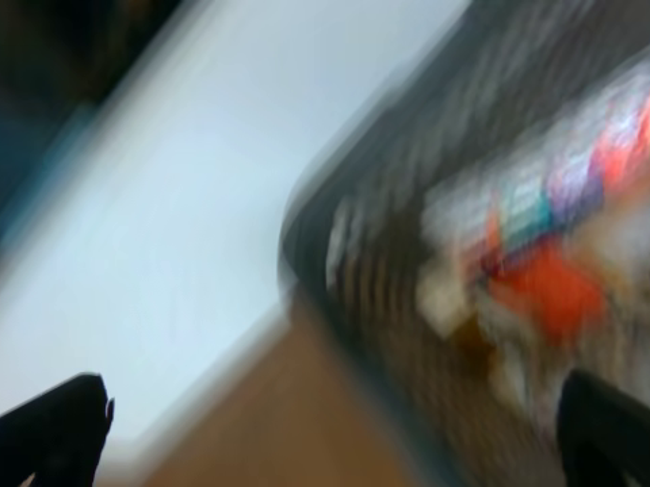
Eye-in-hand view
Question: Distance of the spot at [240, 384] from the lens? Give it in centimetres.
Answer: 72.3 centimetres, roughly.

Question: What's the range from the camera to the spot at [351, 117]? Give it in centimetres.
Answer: Close to 54.0 centimetres.

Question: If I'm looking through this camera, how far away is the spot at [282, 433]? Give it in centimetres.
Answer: Maybe 63.6 centimetres.

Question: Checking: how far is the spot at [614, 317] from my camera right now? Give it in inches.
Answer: Its depth is about 14.5 inches.

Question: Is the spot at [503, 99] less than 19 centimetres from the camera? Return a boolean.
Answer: False

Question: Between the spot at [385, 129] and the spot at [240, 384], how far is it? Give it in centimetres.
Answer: I'd say 51.2 centimetres.

